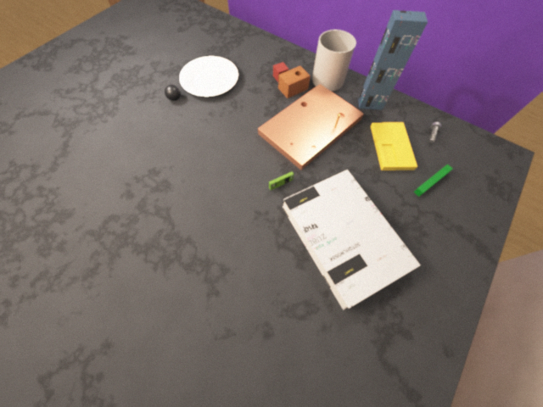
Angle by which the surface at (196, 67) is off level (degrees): 23
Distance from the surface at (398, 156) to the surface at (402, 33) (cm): 22.0
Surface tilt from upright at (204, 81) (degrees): 90
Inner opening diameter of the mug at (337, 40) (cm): 7.6
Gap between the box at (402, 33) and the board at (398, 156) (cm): 4.9
